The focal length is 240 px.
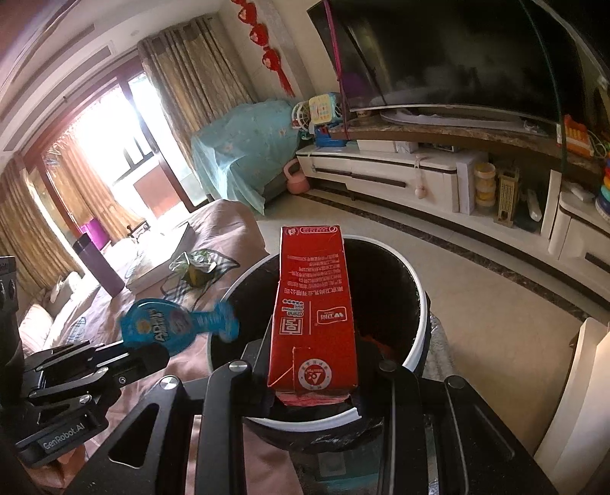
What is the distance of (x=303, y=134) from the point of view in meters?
1.482

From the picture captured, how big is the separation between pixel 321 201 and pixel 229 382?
149.6cm

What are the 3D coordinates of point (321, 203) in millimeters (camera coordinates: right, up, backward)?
(72, 374, -1477)

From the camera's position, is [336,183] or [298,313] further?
[336,183]

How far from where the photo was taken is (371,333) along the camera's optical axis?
24.8cm

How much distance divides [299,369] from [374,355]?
3.1 centimetres

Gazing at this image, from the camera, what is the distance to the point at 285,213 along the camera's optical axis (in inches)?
60.72

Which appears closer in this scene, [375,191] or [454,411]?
[454,411]

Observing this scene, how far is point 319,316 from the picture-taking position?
0.299 ft

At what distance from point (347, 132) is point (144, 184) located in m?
3.327

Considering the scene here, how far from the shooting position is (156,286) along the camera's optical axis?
1.334 feet

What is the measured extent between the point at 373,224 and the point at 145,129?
2.400 m

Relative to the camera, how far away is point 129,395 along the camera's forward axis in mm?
215

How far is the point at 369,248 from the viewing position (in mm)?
236

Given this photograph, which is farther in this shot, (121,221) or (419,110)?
(121,221)

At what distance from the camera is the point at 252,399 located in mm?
69

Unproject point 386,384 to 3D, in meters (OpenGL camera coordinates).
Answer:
(0.027, -0.043, -0.071)

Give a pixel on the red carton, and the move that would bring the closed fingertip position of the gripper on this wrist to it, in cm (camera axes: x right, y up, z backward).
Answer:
(314, 316), offset (0.1, 1.5, 3.8)
